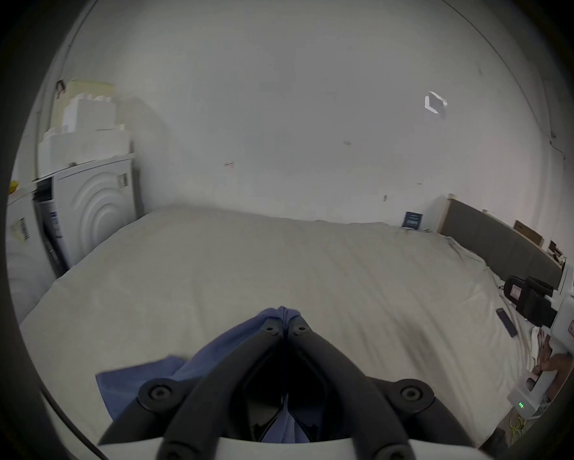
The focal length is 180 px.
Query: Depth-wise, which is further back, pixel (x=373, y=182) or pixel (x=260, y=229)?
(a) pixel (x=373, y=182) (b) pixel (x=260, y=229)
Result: a
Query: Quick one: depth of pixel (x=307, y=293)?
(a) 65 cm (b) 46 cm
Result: b
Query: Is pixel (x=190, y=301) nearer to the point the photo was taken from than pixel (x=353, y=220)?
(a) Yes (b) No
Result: a
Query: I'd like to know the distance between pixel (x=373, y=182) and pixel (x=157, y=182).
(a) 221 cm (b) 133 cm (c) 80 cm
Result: b
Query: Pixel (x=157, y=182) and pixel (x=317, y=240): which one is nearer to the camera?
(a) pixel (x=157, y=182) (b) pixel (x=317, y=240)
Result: b
